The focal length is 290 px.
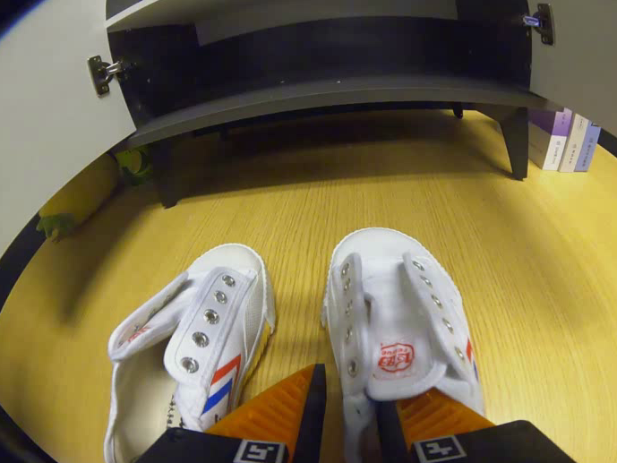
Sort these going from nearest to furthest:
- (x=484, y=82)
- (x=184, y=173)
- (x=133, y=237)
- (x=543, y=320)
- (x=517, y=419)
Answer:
(x=517, y=419) → (x=543, y=320) → (x=484, y=82) → (x=133, y=237) → (x=184, y=173)

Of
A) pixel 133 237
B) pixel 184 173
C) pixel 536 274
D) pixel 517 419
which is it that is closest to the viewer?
pixel 517 419

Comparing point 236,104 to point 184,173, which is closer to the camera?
point 236,104

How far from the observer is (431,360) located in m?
0.107

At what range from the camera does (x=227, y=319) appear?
15.6cm

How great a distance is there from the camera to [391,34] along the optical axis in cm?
39.6

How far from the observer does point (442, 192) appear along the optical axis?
0.943ft

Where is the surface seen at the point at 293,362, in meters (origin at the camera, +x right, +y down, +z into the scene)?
(-0.013, 0.101, 0.179)

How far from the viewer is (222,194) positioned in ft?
1.217

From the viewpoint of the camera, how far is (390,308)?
0.140m

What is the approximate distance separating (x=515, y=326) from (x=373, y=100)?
0.796 feet

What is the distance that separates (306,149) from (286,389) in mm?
390

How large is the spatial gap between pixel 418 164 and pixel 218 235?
0.856 ft

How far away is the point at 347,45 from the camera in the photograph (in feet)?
1.396

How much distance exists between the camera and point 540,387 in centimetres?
11.5

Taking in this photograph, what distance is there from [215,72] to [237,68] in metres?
0.047

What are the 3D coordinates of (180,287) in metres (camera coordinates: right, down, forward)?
(-0.092, 0.043, 0.188)

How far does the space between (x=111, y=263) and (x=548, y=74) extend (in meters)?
0.541

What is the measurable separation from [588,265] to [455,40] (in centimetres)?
47.4

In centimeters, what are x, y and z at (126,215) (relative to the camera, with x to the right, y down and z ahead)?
(-29.0, -3.1, 39.5)

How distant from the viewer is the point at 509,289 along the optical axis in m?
0.181

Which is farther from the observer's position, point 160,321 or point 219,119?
point 219,119

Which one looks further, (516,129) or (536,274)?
(516,129)
